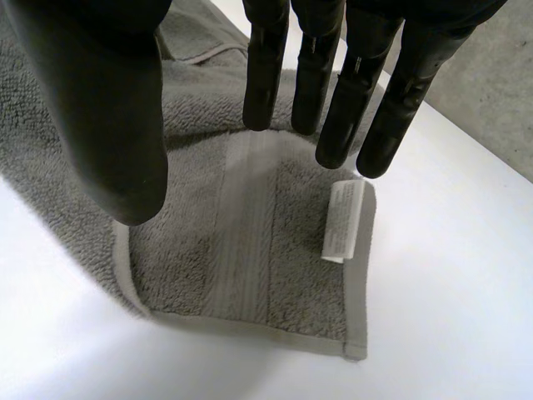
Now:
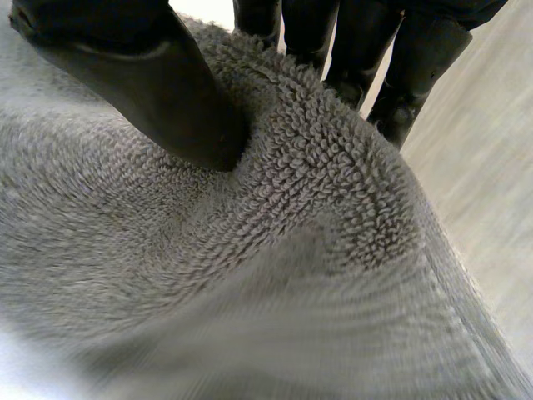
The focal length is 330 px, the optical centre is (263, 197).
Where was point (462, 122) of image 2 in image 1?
out of view
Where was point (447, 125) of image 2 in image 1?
out of view
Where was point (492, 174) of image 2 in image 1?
out of view
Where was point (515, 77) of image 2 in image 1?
out of view
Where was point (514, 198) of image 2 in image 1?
out of view
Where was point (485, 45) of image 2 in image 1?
out of view
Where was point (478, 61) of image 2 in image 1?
out of view
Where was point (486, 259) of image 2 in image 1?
out of view
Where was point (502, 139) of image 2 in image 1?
out of view
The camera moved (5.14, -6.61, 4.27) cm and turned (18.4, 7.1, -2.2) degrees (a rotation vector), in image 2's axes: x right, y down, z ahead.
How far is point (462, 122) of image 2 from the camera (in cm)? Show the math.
Match in image 1: out of view, so can't triangulate
Depth by eye ≈ 54.0 cm
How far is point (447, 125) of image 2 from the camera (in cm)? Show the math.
Match in image 1: out of view, so can't triangulate
Depth by eye ≈ 55.3 cm
